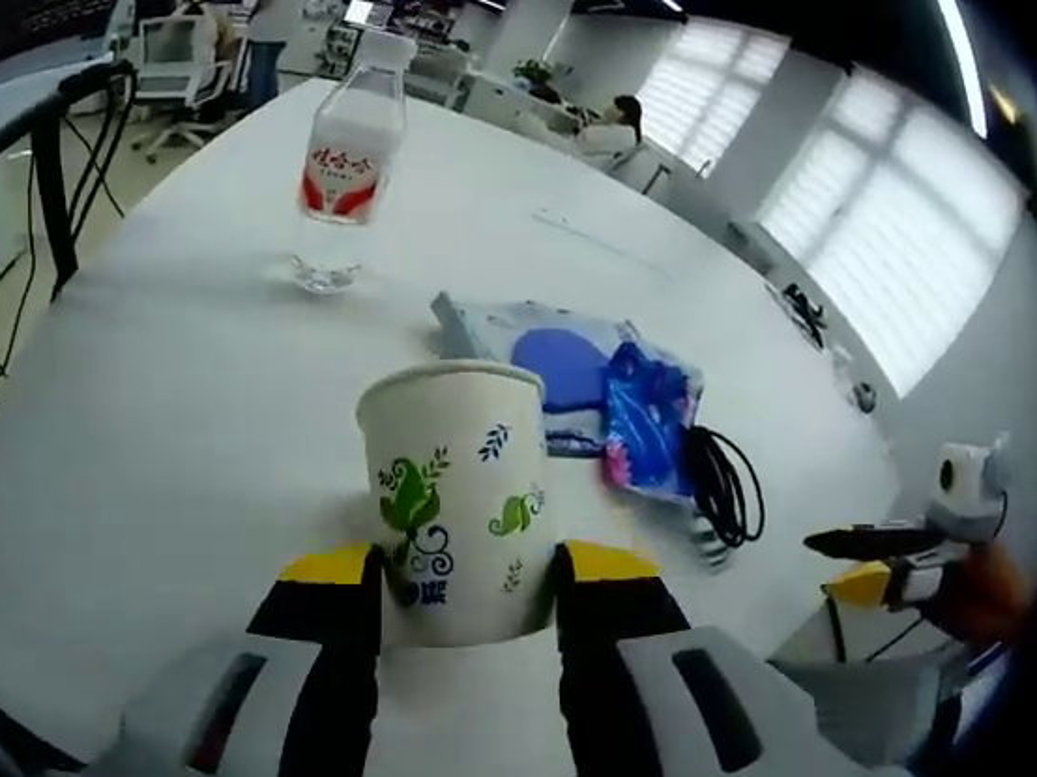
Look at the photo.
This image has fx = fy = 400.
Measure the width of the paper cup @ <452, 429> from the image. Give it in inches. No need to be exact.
2 inches
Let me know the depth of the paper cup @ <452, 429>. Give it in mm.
107 millimeters
